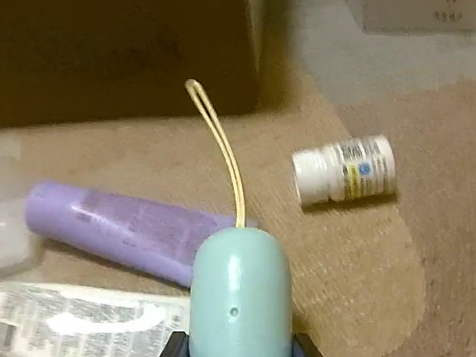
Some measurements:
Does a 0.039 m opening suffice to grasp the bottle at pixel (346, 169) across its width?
yes
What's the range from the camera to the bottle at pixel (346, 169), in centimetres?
about 21.4 cm
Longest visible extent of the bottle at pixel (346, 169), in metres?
about 0.048 m
